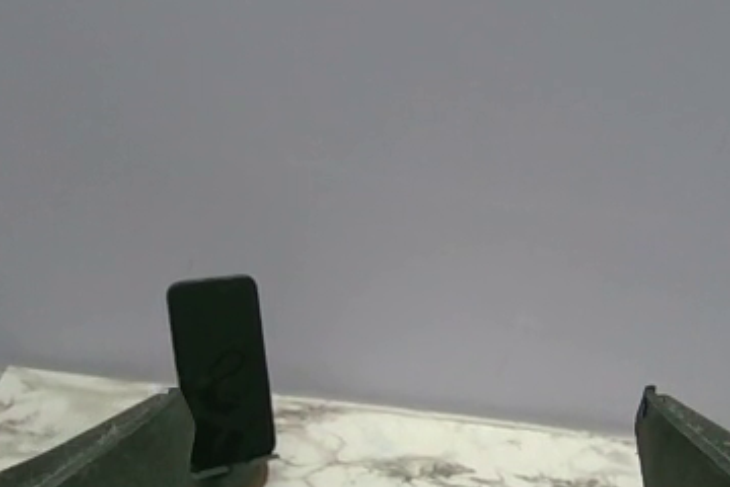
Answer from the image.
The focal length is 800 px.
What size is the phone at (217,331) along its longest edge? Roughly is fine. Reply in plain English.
It measures roughly 15 centimetres.

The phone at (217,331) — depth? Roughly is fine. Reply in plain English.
61 centimetres or so.

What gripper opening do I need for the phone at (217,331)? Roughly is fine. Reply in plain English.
My estimate is 7 centimetres.

